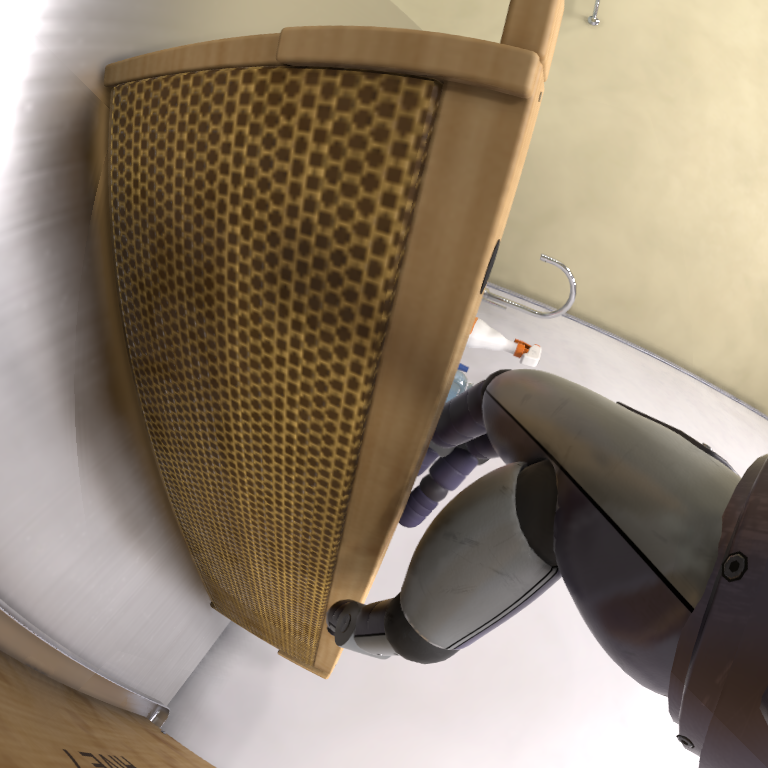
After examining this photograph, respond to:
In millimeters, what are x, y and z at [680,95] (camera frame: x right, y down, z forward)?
(1162, -1130, 931)

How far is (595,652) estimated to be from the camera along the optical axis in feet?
1.45

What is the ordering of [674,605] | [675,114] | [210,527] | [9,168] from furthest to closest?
1. [675,114]
2. [210,527]
3. [9,168]
4. [674,605]

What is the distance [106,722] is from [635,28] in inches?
82.86

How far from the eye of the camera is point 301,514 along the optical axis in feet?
0.49

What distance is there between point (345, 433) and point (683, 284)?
1.81m

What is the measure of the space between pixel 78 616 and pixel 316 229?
9.95 inches

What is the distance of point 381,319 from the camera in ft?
0.30

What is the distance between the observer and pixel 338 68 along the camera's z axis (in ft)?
0.21

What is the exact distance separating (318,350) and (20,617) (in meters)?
0.20

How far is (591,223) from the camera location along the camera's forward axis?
53.97 inches

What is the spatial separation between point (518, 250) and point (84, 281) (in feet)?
5.52

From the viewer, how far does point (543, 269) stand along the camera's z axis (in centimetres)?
155.3

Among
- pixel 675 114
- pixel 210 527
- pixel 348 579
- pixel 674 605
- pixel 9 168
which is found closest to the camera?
pixel 674 605

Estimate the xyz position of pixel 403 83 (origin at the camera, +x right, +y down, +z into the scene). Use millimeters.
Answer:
(4, -59, 61)

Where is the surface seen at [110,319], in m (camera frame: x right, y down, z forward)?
(-0.118, -0.028, 0.140)

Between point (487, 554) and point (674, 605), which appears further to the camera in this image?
point (487, 554)

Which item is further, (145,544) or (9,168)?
(145,544)

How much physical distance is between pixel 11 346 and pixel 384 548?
0.537ft

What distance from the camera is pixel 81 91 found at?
0.08 m

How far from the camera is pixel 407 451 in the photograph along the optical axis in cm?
11.1

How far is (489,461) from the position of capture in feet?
2.47

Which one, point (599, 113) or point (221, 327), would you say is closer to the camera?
point (221, 327)
